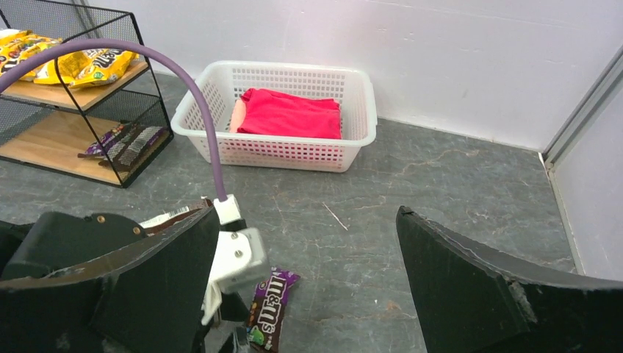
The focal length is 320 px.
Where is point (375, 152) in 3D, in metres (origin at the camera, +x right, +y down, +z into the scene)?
(0.135, -0.051, 0.651)

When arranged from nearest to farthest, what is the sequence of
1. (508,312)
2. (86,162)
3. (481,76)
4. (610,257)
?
(508,312) < (610,257) < (86,162) < (481,76)

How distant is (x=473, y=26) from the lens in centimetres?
58.0

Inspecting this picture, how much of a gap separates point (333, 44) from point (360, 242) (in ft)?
1.43

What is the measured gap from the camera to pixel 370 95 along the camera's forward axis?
0.61 m

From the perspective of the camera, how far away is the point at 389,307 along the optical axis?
42.6 centimetres

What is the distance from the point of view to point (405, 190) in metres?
0.58

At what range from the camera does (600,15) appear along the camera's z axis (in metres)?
0.51

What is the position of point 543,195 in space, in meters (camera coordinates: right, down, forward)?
(0.430, 0.032, 0.580)

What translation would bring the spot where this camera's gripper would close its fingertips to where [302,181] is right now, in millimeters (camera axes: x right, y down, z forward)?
(-12, -10, 437)

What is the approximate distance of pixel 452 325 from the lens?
92 mm

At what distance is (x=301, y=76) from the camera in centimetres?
69.6

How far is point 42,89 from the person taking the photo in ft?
1.56

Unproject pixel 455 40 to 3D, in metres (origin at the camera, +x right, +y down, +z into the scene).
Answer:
(0.279, -0.263, 0.604)

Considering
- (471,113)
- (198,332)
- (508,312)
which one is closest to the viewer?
(508,312)

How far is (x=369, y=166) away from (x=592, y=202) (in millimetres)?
373

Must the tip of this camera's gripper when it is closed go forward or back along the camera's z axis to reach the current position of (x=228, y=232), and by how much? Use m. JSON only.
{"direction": "forward", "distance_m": 0.100}

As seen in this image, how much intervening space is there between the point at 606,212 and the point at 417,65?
40.9cm

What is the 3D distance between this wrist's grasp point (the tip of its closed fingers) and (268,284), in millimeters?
296

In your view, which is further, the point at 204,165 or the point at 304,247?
the point at 204,165

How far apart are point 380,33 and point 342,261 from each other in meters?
0.46

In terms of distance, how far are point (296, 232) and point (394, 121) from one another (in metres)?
0.38

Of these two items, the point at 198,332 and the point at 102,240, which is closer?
the point at 102,240

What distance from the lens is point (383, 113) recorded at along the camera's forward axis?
2.458ft

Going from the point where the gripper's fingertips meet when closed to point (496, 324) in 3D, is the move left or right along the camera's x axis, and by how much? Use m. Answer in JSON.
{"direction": "right", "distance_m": 0.043}

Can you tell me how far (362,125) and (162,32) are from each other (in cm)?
58.9

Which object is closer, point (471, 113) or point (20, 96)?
point (20, 96)
